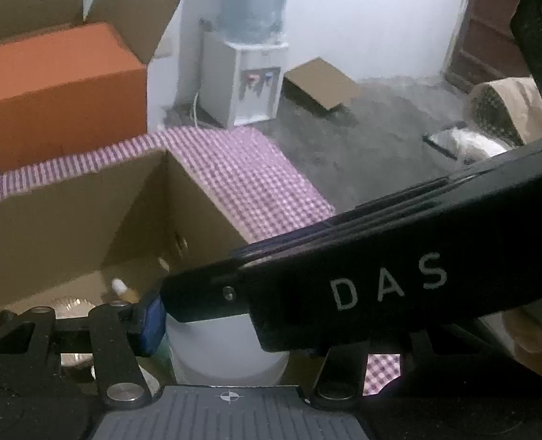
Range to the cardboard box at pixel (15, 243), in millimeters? 225 mm
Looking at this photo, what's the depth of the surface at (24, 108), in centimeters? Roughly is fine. 44 cm
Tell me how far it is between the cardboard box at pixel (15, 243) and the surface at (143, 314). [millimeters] 198 mm
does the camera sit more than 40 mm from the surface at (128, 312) yes
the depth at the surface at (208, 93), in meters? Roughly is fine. 1.40 m
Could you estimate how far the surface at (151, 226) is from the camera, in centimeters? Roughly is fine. 31 cm
